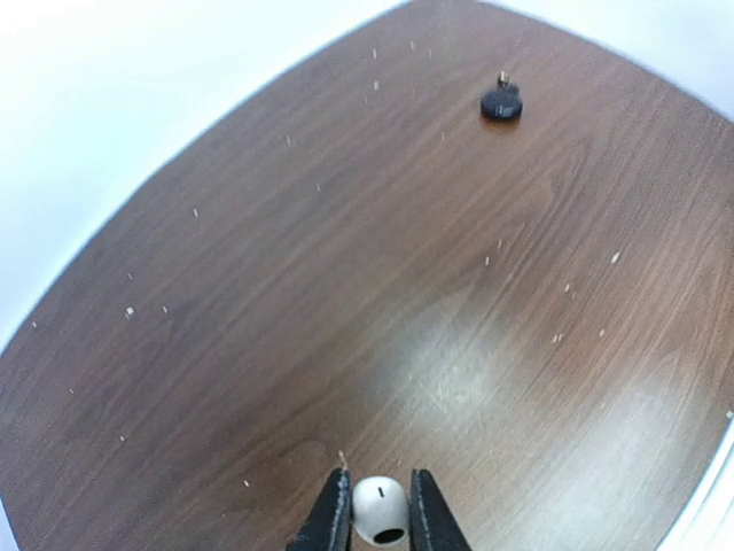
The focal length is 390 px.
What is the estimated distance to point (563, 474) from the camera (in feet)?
0.807

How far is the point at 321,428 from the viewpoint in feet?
0.962

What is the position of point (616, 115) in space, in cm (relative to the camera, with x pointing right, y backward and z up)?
(29.9, -38.7, 21.5)

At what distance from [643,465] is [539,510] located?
9.4cm

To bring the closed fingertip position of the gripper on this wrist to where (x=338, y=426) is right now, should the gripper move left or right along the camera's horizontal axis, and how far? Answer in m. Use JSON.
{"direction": "left", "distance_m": 0.031}

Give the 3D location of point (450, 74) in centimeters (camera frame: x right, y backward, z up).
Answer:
(9.7, -45.6, 28.4)

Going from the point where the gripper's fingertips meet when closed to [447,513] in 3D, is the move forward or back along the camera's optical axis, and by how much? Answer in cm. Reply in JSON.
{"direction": "back", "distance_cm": 2.2}

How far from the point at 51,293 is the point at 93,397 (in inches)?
8.37

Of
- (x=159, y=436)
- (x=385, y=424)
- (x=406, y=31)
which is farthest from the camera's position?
(x=406, y=31)

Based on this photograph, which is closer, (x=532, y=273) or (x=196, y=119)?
(x=532, y=273)

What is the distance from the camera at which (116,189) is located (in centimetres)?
45.8

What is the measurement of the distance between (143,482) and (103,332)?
18.4cm

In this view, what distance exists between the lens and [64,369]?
0.361 meters

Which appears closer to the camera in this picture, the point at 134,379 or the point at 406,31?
the point at 134,379

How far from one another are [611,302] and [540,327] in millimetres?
73

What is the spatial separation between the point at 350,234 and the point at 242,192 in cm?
15.2

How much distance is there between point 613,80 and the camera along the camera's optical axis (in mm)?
415

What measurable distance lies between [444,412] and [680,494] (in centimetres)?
21.8

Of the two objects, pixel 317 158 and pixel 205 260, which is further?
pixel 317 158

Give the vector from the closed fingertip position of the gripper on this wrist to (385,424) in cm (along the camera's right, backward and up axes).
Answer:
(0.6, -19.4, -5.3)

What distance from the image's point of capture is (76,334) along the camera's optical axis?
0.380 meters

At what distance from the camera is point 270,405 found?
12.11 inches

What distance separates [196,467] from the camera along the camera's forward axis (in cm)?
29.2

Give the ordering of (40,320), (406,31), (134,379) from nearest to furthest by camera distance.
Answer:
(134,379) < (40,320) < (406,31)

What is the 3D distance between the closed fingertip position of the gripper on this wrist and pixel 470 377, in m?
0.213

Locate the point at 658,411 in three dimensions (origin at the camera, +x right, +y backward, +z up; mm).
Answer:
(232, -248, -102)

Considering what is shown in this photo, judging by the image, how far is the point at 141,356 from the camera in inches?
13.75
